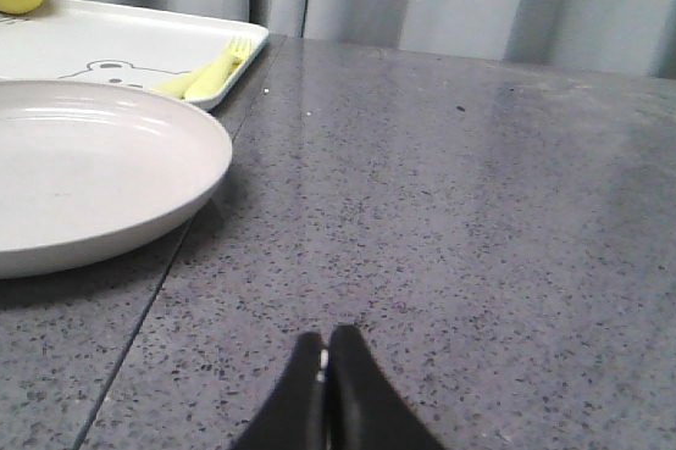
> Distance from the jaw tips to the pale yellow fork at (210, 73) along the approach axis? Use mm. No need to be exact. Say it as you would aloud.
three hundred seventy-five millimetres
> Tell me how far the end effector's fingertips are from the faint bear drawing at (109, 71). Use mm. No need to be exact. Say it as you would aloud.
four hundred twenty-eight millimetres
> Does the pale yellow fork at (210, 73) appear on the right-hand side relative to the gripper?
nope
> How far vertically does the pale yellow fork at (210, 73) sit from the gripper's forward line, in the gripper's own frame? Use mm. No need to be exact. Say it as you would aloud.
up: eight millimetres
> do i go right to grab the plate at (54, 168)?
nope
